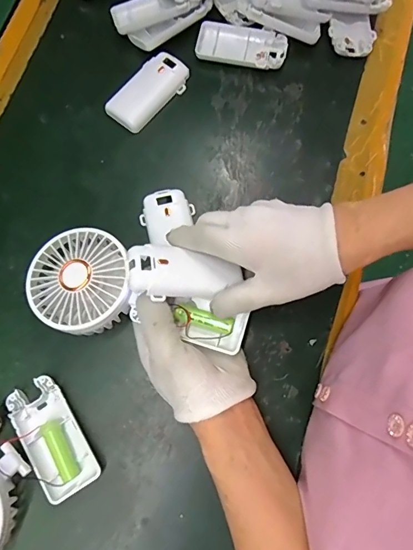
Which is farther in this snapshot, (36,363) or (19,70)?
(19,70)

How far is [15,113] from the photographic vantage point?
42.4 cm

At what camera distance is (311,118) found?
1.408ft

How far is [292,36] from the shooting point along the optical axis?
437 millimetres

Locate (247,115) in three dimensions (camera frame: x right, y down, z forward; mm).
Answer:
(43, -167, 431)

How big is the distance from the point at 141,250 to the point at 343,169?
8.98 inches

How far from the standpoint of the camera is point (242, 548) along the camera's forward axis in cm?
29.2

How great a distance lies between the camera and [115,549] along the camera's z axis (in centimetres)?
32.7

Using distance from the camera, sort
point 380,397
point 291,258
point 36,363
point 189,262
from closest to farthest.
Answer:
point 380,397 < point 291,258 < point 189,262 < point 36,363

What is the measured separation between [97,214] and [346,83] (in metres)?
0.30

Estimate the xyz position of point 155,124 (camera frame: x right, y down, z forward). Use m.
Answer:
(-0.054, -0.157, 0.430)

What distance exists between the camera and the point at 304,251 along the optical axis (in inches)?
11.32

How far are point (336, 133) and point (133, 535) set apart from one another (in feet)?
1.36

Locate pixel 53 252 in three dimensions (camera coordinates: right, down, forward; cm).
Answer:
(-13.0, -1.9, 35.0)

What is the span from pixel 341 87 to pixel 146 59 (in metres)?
0.21

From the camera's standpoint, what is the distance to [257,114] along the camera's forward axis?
43.1cm

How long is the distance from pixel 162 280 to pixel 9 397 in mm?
165

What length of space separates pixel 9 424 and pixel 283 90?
41.5cm

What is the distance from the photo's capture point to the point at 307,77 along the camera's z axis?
44.2 centimetres

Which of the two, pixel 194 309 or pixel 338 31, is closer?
pixel 194 309

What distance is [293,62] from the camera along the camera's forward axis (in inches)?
17.54

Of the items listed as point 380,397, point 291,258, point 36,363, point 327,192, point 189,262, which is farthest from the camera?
point 327,192

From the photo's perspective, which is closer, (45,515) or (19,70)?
(45,515)
